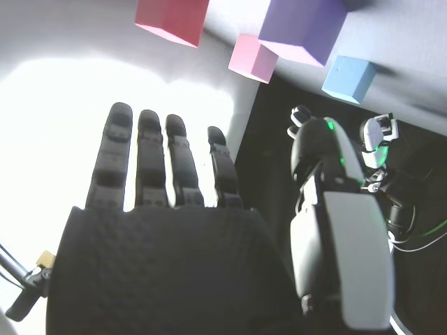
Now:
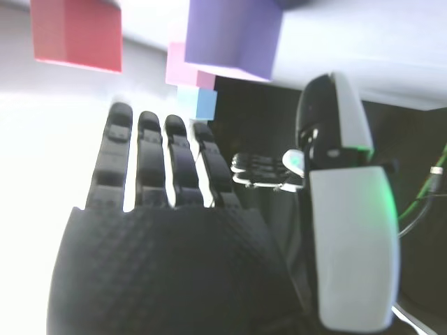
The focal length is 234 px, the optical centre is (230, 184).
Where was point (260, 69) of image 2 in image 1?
[318, 53]
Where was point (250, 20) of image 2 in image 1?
[320, 12]
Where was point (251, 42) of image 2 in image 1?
[317, 29]
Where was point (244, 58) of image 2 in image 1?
[309, 40]
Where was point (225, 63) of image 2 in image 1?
[294, 43]
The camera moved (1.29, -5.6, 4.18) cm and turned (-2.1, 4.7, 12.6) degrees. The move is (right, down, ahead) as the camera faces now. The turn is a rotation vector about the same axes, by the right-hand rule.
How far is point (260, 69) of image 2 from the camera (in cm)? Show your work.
In image 1: (318, 53)
Lens distortion: small
Without the rotation = (318, 53) rotated by (2.1, -4.7, -12.6) degrees = (267, 30)
Parallax in y = 30 − 69 = -39 px
Pixels from centre = 30 − 184 = -154 px
Depth = (focal length × move down − pixels from centre × move ahead) ÷ parallax = (234 × (-5.6) − (-154) × 4.18) ÷ (-39) = (-1310.4 − (-643.72)) ÷ (-39) = -666.68 ÷ (-39) = 17.1 cm
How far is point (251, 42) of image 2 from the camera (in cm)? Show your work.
In image 1: (317, 29)
Lens distortion: small
Without the rotation = (317, 29) rotated by (2.1, -4.7, -12.6) degrees = (261, 6)
Parallax in y = 6 − 42 = -36 px
Pixels from centre = 6 − 184 = -178 px
Depth = (focal length × move down − pixels from centre × move ahead) ÷ parallax = (234 × (-5.6) − (-178) × 4.18) ÷ (-36) = (-1310.4 − (-744.04)) ÷ (-36) = -566.36 ÷ (-36) = 15.7 cm
